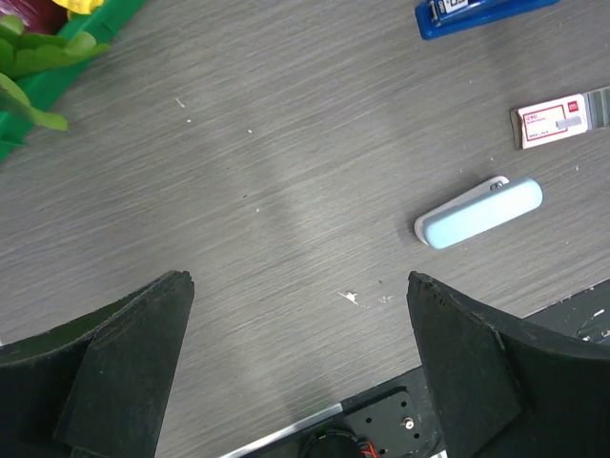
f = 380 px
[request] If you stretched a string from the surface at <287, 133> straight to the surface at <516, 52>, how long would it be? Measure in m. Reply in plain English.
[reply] I get 0.239 m.
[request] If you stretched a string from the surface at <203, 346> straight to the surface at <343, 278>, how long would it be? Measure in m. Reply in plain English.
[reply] I get 0.153 m.
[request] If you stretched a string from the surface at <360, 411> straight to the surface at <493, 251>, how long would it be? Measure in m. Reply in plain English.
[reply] I get 0.216 m.
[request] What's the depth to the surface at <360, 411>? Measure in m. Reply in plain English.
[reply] Roughly 0.390 m.
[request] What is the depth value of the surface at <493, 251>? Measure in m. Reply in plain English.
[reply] The depth is 0.385 m.
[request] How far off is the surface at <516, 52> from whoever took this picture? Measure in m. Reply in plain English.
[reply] Roughly 0.363 m from the viewpoint.
